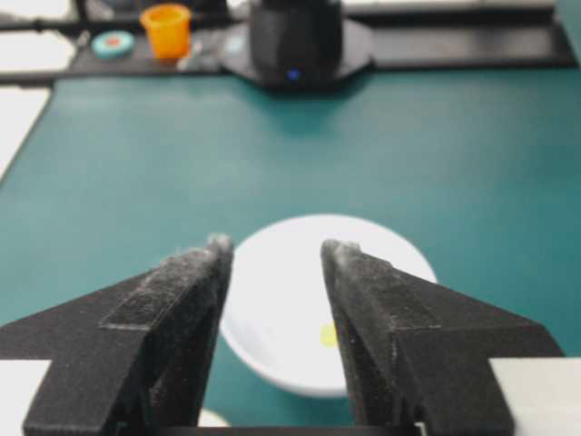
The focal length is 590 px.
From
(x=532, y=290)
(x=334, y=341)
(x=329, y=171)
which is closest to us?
(x=334, y=341)

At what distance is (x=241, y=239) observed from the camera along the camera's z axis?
54.1 centimetres

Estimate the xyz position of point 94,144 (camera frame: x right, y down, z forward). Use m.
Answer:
(-0.216, -0.091, 0.662)

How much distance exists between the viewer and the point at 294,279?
1.524 ft

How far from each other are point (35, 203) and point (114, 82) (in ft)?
0.81

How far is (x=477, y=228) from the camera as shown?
54.7 centimetres

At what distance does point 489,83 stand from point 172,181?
1.382ft

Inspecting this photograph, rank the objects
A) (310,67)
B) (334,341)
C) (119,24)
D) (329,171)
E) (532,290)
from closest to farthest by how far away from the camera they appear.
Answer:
(334,341), (532,290), (329,171), (310,67), (119,24)

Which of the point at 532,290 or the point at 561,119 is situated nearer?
the point at 532,290

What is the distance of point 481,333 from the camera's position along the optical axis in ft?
0.28

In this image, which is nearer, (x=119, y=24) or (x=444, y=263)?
(x=444, y=263)

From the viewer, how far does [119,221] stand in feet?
1.85

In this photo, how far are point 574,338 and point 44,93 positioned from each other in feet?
2.19

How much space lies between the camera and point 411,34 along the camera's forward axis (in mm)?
842

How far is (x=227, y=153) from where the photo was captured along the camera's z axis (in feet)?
2.11

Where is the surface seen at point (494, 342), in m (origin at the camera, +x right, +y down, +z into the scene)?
(0.030, 0.017, 0.084)

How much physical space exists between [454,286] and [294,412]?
0.18 metres

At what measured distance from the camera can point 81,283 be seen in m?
0.50

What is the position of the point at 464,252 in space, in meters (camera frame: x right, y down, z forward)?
(0.157, 0.023, 0.524)

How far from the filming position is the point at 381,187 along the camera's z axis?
594 millimetres

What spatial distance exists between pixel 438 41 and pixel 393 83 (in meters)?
0.13

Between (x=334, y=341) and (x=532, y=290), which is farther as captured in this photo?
(x=532, y=290)

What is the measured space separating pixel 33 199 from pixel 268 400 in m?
0.33
